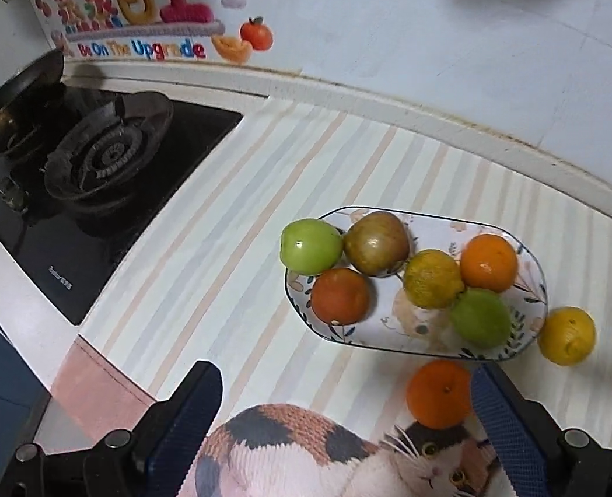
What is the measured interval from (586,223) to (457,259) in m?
0.23

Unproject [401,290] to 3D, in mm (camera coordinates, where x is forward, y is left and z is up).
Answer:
(363, -100, -44)

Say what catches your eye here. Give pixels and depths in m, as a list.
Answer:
- black gas hob (109, 196): 0.485 m
- mottled yellow-green citrus (434, 279): 0.310 m
- reddish-orange fruit (341, 296): 0.311 m
- yellow citrus (567, 336): 0.267 m
- loose orange (440, 394): 0.267 m
- lime-green round fruit (481, 318): 0.290 m

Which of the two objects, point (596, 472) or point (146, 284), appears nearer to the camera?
point (596, 472)

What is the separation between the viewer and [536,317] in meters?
0.31

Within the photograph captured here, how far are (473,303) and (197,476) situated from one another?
315 mm

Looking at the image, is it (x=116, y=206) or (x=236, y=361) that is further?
(x=116, y=206)

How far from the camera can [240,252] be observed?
418 millimetres

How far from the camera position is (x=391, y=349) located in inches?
12.28

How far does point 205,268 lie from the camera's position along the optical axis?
412 millimetres

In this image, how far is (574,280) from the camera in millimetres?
349

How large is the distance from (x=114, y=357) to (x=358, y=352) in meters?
0.28

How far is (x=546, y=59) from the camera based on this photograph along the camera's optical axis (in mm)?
302

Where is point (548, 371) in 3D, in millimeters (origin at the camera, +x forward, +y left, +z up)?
(300, -254, -130)

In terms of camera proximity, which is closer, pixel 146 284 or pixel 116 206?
pixel 146 284

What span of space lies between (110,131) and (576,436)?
690 mm

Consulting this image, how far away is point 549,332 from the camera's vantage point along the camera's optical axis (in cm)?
28.6

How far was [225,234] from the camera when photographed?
433mm
